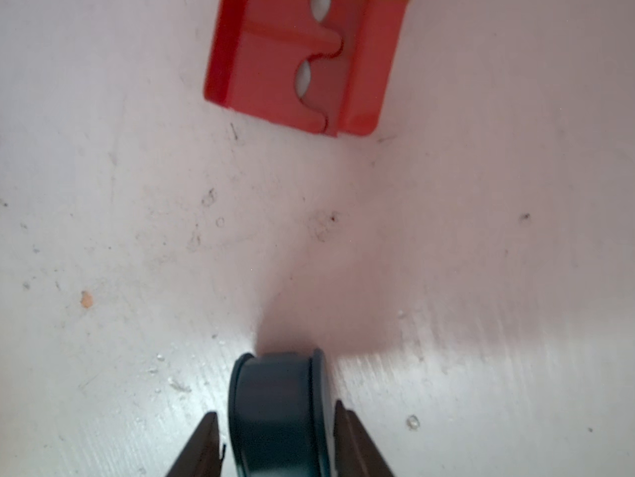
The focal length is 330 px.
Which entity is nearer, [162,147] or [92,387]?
[162,147]

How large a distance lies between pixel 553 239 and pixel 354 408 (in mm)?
80

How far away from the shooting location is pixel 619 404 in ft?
0.370

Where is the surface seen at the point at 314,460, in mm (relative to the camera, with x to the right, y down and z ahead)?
(-1, 54, 88)

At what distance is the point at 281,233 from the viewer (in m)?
0.109

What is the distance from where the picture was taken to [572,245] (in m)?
0.104

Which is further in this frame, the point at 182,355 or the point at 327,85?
the point at 182,355

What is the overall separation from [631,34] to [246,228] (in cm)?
11.4

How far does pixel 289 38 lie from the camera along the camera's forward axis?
0.093 meters

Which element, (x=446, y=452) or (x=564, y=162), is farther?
(x=446, y=452)

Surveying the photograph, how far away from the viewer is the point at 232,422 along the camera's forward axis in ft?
0.295

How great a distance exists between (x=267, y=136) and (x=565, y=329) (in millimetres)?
106

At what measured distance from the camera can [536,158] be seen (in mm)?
100

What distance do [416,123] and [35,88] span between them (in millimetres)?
124

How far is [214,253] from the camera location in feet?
0.365

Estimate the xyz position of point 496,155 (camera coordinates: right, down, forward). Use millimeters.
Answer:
(50, -22, 100)

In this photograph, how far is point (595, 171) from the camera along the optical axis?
100 mm

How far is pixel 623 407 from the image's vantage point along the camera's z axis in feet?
0.370

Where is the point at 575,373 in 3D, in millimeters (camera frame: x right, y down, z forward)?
(79, 39, 112)

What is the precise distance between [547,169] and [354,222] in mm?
55

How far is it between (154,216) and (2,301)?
7.5 centimetres
